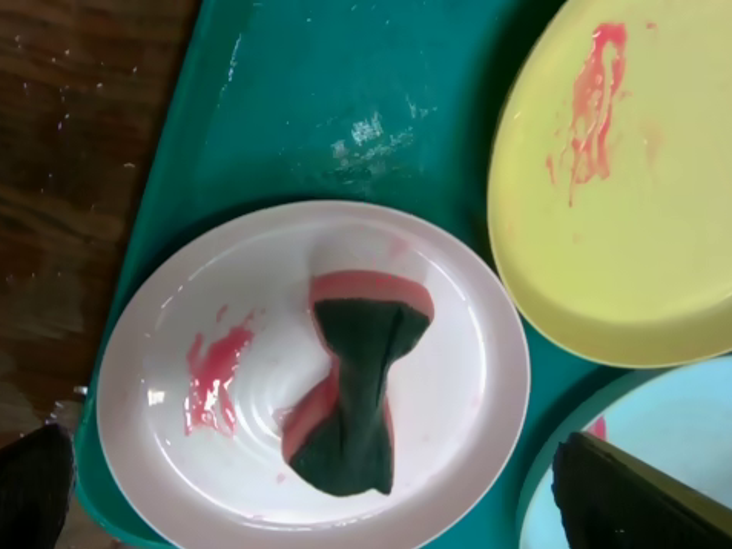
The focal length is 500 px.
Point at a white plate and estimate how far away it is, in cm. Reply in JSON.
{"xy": [214, 489], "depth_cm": 24.1}
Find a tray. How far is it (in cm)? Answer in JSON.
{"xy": [339, 94], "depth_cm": 19.5}
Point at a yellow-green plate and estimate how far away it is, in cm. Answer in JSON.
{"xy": [646, 178], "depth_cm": 21.4}
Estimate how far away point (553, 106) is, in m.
0.19
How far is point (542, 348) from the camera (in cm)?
24.1
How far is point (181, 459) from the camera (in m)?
0.23
